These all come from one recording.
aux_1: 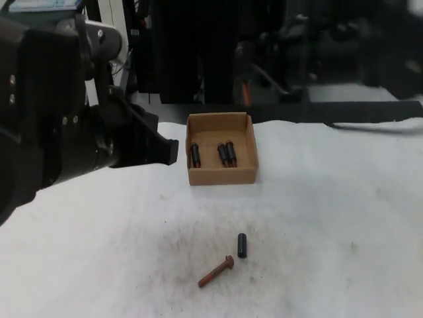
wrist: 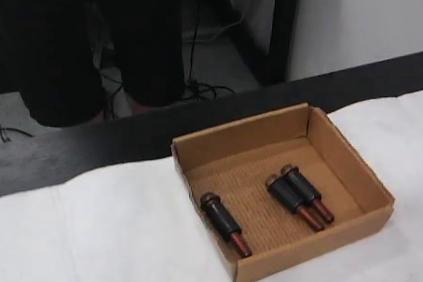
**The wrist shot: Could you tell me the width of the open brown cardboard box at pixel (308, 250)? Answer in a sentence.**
That'd be about 16.3 cm.

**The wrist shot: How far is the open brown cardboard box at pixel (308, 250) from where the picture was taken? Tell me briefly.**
Roughly 38.8 cm.

